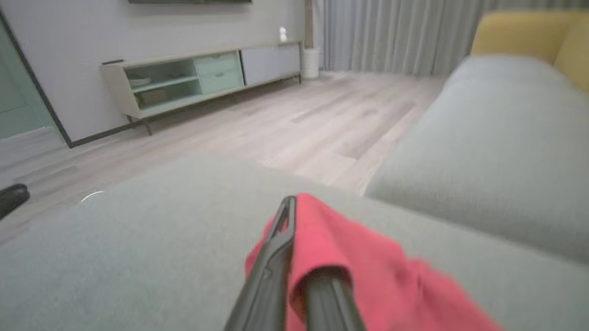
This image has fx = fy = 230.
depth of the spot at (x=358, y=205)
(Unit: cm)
36.1 centimeters
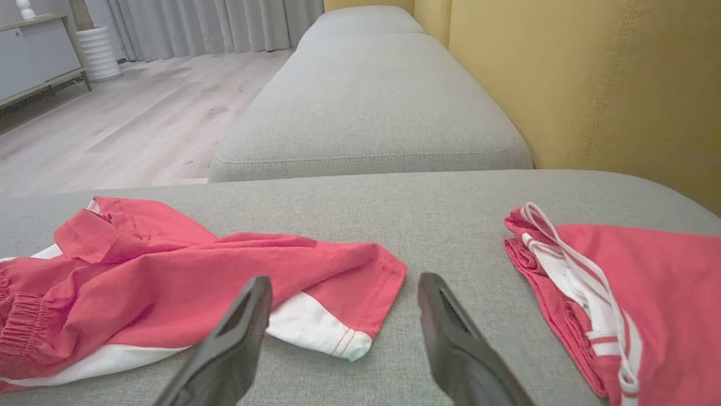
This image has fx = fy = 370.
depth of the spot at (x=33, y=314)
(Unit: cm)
20.4 centimeters
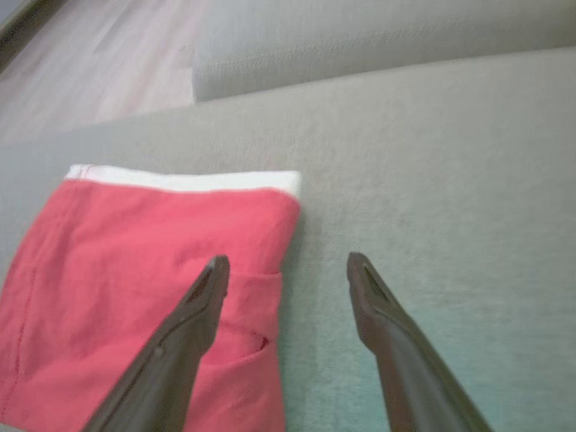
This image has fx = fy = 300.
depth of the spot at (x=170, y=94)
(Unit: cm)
106.3 centimeters
